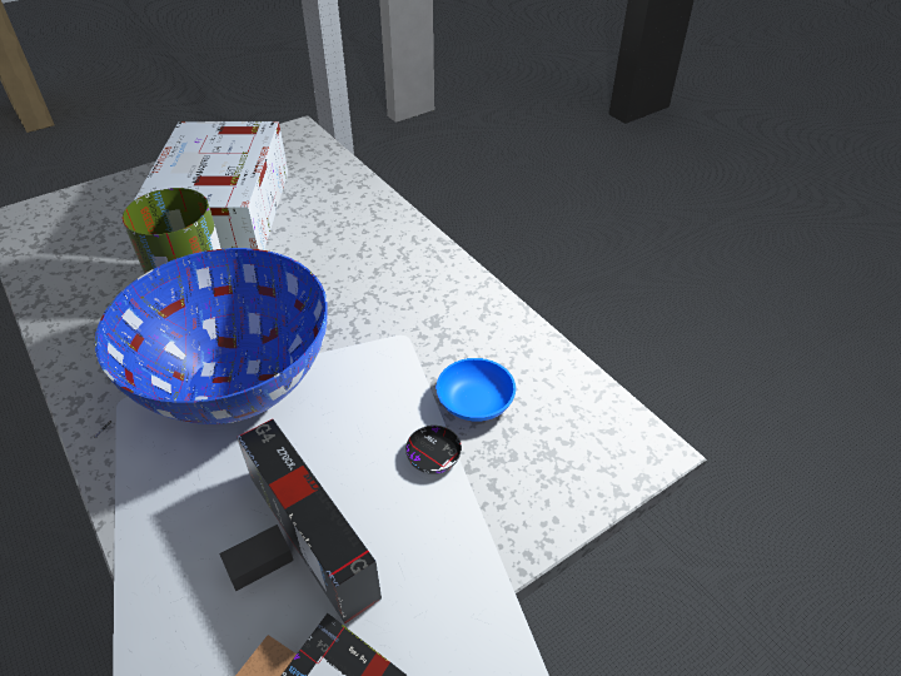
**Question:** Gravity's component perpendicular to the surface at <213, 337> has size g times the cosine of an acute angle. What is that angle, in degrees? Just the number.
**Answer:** 47

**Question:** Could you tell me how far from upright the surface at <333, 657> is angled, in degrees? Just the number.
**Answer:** 72

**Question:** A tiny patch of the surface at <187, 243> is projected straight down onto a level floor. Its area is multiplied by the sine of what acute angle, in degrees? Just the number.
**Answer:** 0

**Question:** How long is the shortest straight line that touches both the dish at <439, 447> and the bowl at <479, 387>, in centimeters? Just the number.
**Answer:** 1.7

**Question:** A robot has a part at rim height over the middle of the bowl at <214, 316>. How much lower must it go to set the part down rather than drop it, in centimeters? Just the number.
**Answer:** 10.6

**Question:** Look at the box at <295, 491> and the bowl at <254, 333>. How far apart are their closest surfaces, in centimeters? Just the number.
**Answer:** 2.0

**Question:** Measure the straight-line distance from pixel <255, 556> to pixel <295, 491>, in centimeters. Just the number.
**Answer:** 7.4

